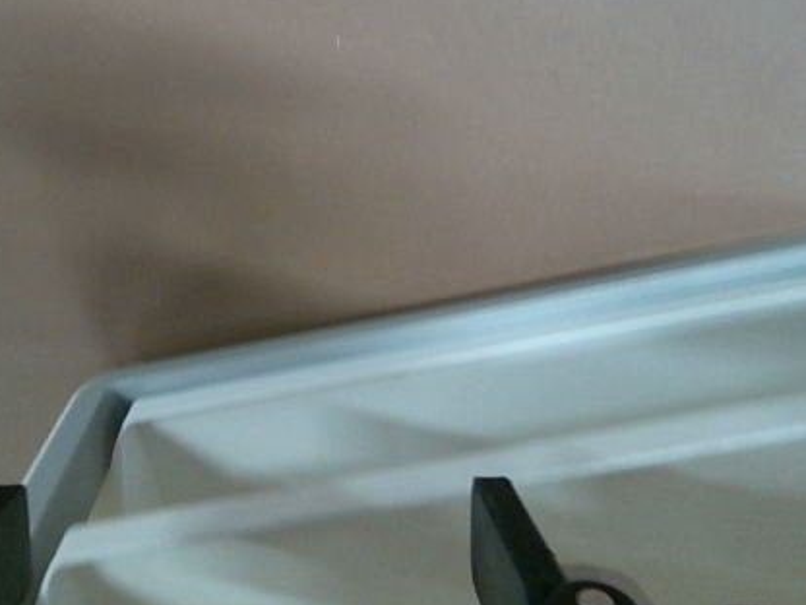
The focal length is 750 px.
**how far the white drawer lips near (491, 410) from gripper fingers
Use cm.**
10.0 cm

